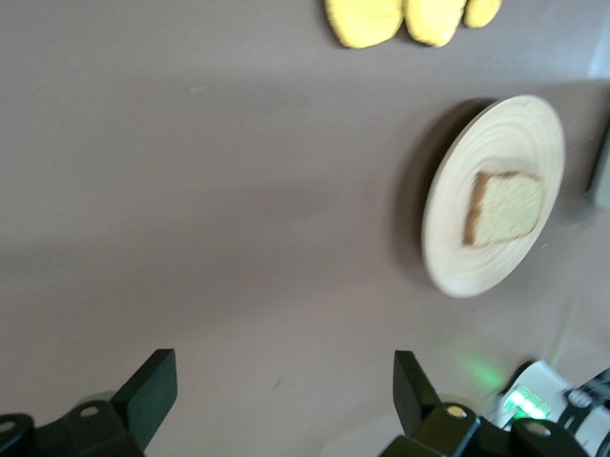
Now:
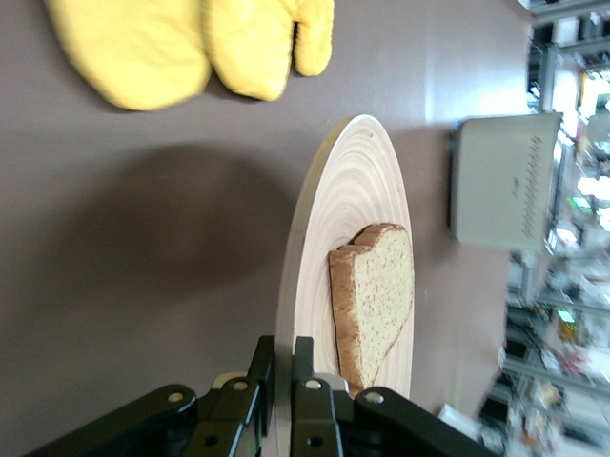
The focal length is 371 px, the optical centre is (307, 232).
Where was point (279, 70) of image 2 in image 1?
[451, 23]
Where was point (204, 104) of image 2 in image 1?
[392, 46]
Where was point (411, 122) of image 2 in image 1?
[569, 74]
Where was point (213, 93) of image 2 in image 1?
[400, 39]
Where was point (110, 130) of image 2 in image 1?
[335, 59]
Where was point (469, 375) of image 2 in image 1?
[577, 347]
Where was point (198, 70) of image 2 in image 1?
[394, 22]
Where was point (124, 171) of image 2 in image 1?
[337, 87]
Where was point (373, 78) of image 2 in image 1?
[536, 30]
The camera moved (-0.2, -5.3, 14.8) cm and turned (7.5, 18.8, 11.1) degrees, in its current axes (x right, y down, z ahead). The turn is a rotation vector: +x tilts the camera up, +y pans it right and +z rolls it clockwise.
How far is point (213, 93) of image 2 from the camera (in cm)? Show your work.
Same point in image 1: (400, 39)
Lens distortion: small
Corrected for the turn = (400, 39) rotated by (-7.5, -18.8, -11.1) degrees = (244, 97)
Parallax in x = 244 − 213 = 31 px
Pixels from centre = 244 − 307 = -63 px
Depth = (focal length × move right − pixels from centre × move ahead) ÷ parallax = (371 × (-0.2) − (-63) × 14.8) ÷ 31 = (-74.2 − (-932.4)) ÷ 31 = 858.2 ÷ 31 = 27.7 cm
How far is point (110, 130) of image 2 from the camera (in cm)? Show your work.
Same point in image 1: (335, 59)
Lens distortion: small
Corrected for the turn = (335, 59) rotated by (-7.5, -18.8, -11.1) degrees = (184, 119)
Parallax in x = 184 − 110 = 74 px
Pixels from centre = 184 − 307 = -123 px
Depth = (focal length × move right − pixels from centre × move ahead) ÷ parallax = (371 × (-0.2) − (-123) × 14.8) ÷ 74 = (-74.2 − (-1820.4)) ÷ 74 = 1746.2 ÷ 74 = 23.6 cm
